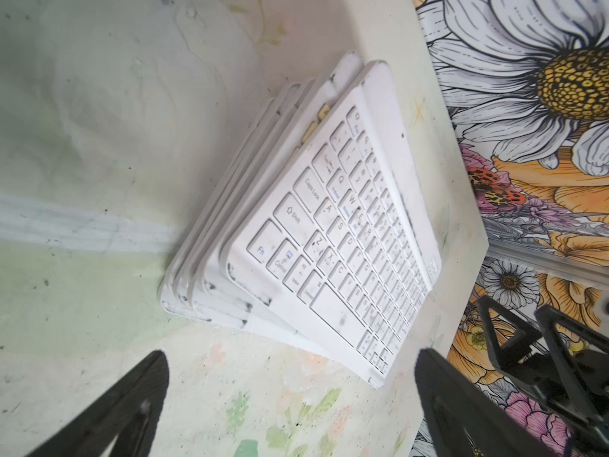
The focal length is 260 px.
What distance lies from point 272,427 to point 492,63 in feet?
1.46

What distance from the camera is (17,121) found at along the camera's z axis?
9.6 cm

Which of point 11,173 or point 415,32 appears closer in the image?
point 11,173

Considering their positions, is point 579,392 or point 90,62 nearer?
point 90,62

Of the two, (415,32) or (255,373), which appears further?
(415,32)

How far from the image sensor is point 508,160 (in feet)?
1.43

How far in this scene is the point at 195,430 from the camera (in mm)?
194

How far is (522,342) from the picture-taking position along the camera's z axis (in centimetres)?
33.5

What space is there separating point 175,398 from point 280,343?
9.0 cm

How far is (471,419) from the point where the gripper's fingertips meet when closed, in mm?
54

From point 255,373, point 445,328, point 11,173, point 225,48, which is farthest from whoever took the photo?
point 445,328

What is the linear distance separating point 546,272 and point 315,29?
0.84 metres

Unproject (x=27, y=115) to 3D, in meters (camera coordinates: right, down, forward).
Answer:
(-0.111, -0.043, 0.097)

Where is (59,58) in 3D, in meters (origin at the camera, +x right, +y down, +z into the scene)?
(-0.100, -0.065, 0.099)

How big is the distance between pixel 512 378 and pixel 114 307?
419 mm

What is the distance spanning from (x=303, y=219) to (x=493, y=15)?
0.972 feet

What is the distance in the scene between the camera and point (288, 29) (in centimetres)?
16.5

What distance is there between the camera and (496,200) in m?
0.57

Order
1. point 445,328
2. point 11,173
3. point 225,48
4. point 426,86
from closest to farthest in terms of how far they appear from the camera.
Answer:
point 11,173 → point 225,48 → point 426,86 → point 445,328

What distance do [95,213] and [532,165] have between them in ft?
1.83

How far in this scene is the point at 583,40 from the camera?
24.5cm

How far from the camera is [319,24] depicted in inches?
7.05

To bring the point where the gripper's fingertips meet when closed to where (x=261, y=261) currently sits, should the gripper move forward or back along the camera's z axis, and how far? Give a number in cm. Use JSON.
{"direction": "forward", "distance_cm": 3.4}

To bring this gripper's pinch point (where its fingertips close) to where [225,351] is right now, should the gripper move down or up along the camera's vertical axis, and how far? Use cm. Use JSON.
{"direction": "down", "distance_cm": 4.0}

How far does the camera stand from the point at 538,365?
314 millimetres

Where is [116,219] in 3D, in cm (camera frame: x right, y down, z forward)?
(-9.6, -0.4, 12.7)

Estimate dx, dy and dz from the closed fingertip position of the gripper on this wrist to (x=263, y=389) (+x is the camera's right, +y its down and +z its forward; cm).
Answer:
(-3.5, 9.0, 14.0)
